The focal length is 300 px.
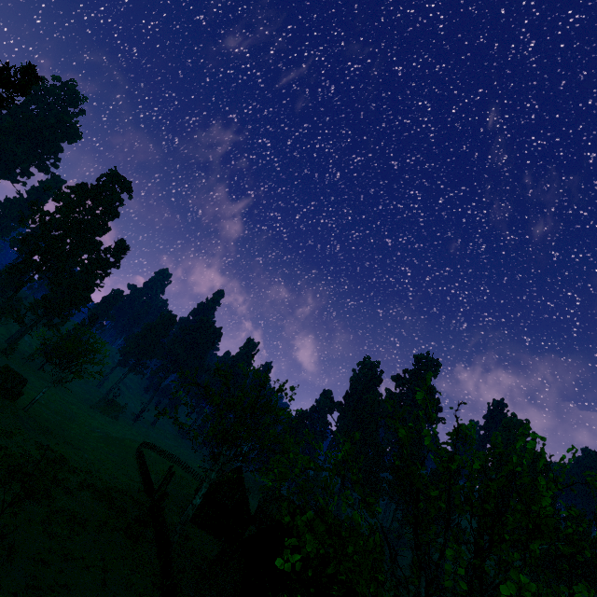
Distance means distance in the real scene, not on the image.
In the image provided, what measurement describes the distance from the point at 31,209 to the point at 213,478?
66928 millimetres

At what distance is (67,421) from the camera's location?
152ft

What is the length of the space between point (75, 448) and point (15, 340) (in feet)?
139

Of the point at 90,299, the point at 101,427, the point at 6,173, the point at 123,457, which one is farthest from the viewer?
the point at 6,173

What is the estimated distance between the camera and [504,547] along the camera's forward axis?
21.4ft

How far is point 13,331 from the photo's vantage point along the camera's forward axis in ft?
261

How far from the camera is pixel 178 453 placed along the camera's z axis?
76750mm

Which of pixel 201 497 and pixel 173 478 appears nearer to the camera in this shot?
pixel 201 497

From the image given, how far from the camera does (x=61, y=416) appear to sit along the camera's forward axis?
46.3 meters

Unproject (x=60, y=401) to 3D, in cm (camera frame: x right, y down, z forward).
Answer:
(-4327, 1871, 5419)

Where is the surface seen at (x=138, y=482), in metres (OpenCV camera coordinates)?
(-19.93, 22.95, 37.19)

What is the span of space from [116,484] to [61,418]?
22.6 metres

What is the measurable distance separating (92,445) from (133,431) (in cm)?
3533

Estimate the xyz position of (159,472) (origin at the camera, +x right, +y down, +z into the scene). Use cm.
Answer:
(-2400, 3014, 5172)

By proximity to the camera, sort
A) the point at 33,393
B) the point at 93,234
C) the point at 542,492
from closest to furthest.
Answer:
the point at 542,492 → the point at 33,393 → the point at 93,234

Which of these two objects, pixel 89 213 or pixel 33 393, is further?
pixel 89 213

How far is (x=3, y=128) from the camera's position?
258ft

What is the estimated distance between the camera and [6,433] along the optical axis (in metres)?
25.7

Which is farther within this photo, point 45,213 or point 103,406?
point 103,406

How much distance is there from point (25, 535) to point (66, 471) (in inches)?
403

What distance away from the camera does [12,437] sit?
25.8 metres

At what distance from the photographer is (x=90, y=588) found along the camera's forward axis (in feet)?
55.8

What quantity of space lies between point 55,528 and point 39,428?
662 inches
